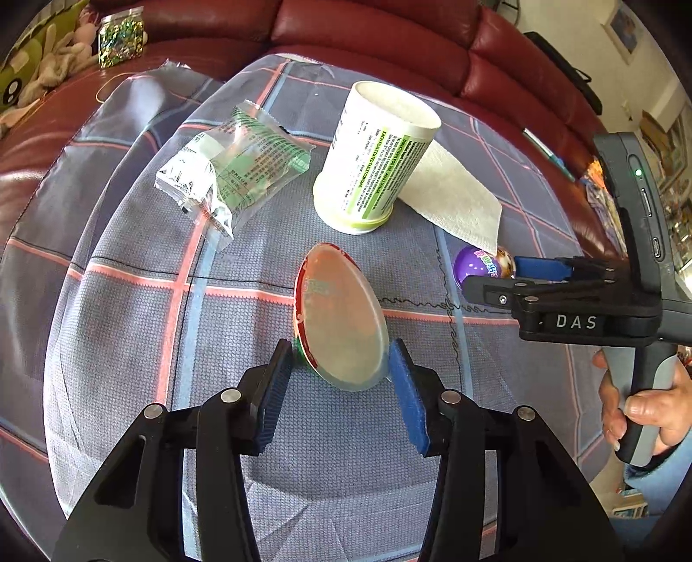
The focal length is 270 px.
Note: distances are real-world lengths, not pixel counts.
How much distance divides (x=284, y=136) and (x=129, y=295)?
0.481 ft

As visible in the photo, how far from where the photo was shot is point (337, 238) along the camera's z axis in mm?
170

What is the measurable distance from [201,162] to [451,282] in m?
0.19

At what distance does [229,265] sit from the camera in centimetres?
14.0

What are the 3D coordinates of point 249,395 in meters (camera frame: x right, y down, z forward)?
(-0.029, 0.038, 0.079)

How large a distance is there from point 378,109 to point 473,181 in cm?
20.3

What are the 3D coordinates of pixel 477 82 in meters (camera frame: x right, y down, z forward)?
(0.536, -0.768, 0.710)

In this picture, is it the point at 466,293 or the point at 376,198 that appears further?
the point at 466,293

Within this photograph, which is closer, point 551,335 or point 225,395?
point 225,395

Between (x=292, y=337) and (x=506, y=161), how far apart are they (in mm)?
448

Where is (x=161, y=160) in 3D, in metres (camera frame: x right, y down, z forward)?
(-0.134, -0.092, 0.154)

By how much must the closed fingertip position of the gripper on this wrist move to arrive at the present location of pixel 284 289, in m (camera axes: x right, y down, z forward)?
(-0.029, -0.030, 0.012)

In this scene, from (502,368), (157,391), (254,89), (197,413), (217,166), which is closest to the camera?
(197,413)

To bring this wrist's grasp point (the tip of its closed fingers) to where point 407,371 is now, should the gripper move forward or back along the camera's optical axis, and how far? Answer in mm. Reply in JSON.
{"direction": "back", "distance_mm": 37}

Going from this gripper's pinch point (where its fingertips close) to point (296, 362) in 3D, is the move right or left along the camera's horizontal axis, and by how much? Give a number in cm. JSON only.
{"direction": "left", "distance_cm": 2.0}

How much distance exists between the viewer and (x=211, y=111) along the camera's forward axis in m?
0.20

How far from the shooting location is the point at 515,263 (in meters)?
0.20

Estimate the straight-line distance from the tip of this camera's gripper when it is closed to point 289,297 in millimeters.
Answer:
38

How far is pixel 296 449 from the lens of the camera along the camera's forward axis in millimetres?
106

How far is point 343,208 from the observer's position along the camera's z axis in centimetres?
15.5

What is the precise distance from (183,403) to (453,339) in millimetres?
160

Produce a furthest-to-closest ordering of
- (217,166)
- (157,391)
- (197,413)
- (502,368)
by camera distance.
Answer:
(502,368), (217,166), (157,391), (197,413)

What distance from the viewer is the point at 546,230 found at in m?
0.29

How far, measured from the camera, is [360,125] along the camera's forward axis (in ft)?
0.36

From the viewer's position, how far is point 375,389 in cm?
13.2

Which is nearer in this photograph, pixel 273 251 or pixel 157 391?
pixel 157 391

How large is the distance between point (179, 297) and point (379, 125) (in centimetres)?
13.0
